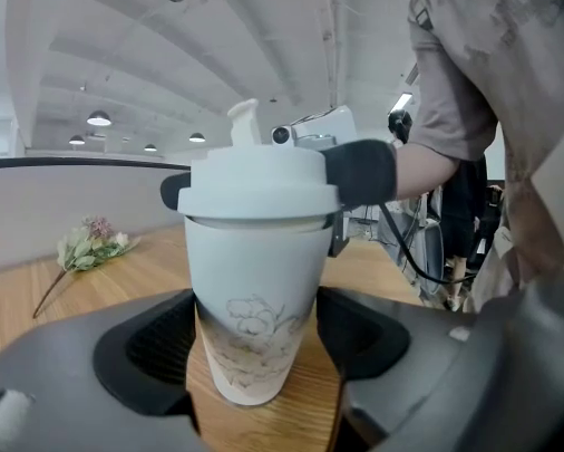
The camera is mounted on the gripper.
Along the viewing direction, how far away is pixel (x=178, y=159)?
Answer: 5929 mm
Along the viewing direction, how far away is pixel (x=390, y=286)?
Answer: 343 mm
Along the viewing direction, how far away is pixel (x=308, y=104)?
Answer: 4669 mm
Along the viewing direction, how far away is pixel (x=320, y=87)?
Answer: 3692 mm
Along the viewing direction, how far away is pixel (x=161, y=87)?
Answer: 2906 mm
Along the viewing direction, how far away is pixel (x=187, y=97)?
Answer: 3760 mm
